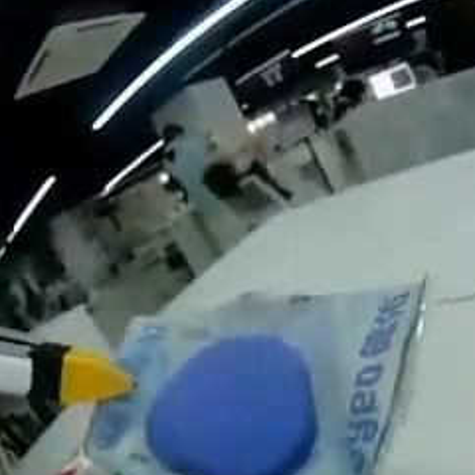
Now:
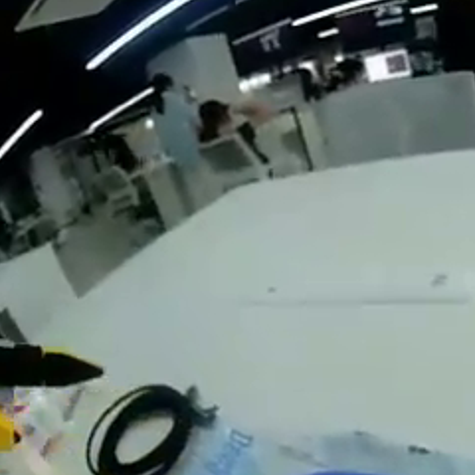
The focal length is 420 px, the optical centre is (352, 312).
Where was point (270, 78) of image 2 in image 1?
[275, 115]
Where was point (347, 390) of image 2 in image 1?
[470, 398]
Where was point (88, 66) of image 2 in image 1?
[93, 126]
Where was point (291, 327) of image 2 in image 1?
hidden
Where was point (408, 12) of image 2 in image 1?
[403, 26]
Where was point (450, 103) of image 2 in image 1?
[467, 101]
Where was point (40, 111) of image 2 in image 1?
[53, 177]
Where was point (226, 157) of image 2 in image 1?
[247, 198]
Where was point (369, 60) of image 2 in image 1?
[372, 79]
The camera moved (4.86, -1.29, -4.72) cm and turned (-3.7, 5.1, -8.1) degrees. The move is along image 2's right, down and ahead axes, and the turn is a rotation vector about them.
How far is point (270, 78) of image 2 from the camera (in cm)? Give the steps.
In image 1: (275, 115)
Lens distortion: too large to triangulate
Depth by eye ≈ 315.6 cm
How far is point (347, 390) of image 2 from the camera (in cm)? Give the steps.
In image 1: (470, 398)
Lens distortion: too large to triangulate
Depth by eye ≈ 31.2 cm
